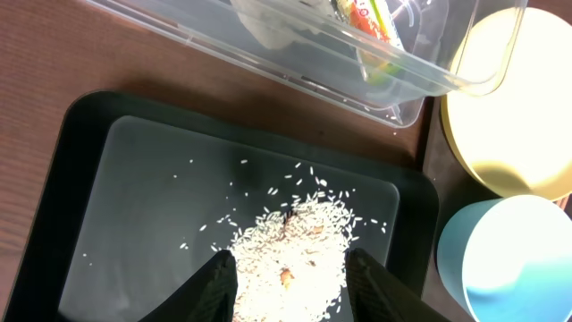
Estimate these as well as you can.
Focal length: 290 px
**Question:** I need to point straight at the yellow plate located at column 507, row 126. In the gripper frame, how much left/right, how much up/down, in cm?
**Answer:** 21.9 right; 2.2 down

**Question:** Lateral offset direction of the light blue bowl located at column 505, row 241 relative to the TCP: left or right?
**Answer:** right

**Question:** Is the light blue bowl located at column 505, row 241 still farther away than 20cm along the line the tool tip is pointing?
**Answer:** No

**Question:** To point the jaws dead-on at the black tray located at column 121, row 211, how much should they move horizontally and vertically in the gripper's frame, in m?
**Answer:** 0.124 left; 0.057 down

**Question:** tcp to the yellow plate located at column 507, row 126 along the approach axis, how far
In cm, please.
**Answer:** 20.3

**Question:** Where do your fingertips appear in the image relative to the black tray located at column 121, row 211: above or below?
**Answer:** Below

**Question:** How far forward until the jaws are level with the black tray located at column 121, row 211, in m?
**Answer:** 0.107

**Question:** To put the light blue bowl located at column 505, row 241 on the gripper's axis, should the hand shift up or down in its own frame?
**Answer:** down

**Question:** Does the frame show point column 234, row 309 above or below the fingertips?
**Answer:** Below

